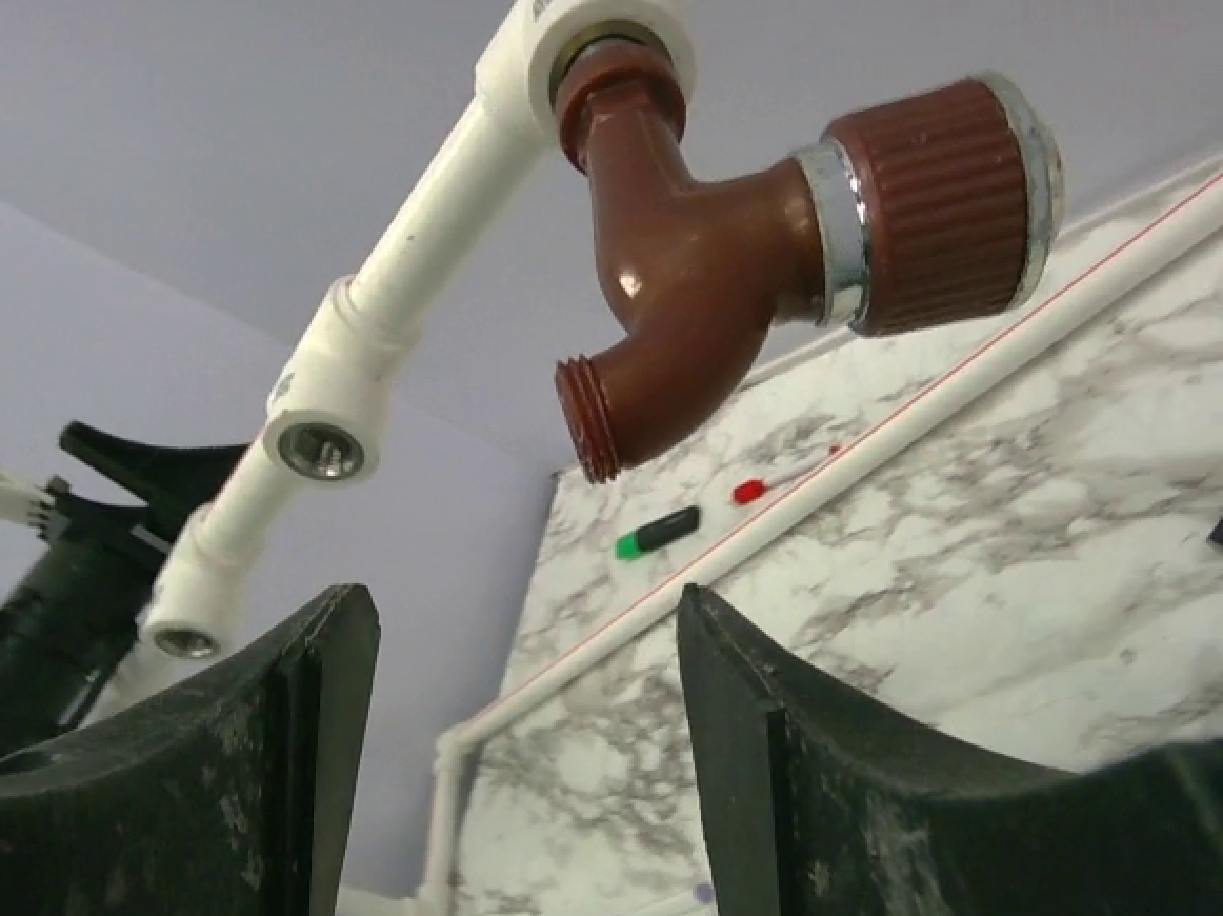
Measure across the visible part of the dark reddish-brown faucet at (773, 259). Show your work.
True size: about 6.7 cm
Edges: (596, 259), (1045, 259)
Apparent size = 1045 - 596 = 449 px
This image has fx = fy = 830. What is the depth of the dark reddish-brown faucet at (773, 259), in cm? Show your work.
Distance from the camera = focal length * true size / apparent size = 830 * 6.7 / 449 = 12.4 cm
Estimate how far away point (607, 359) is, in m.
0.12
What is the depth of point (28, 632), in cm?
38.8
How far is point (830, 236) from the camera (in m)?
0.12
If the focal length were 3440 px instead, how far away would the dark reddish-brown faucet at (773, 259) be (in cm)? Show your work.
Distance from the camera = focal length * true size / apparent size = 3440 * 6.7 / 449 = 51.3 cm
